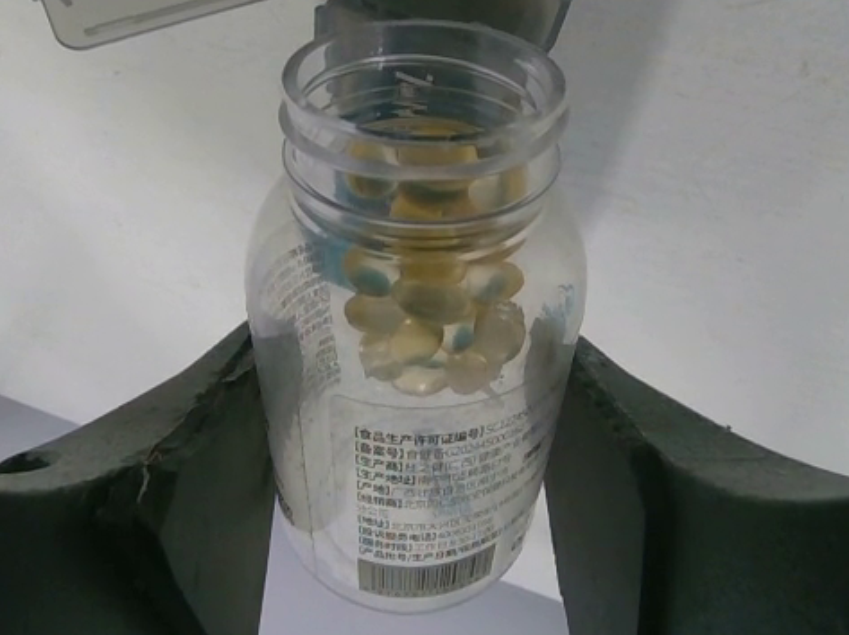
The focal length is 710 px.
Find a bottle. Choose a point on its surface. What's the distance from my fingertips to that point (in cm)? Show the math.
Where the fingertips would meet: at (414, 323), depth ≈ 14.9 cm
Bottle: at (415, 268), depth ≈ 9.0 cm
Forward = object depth − fingertip depth = 9.0 − 14.9 = -5.9 cm
Right of the fingertips ≈ 0.0 cm
Down from the fingertips ≈ -1.4 cm
Total distance = √(forward² + right² + down²) = √((-5.9)² + 0.0² + (-1.4)²) = 6.1 cm
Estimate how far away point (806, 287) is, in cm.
16.6
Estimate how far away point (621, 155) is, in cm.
15.2
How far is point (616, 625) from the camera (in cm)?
8.3
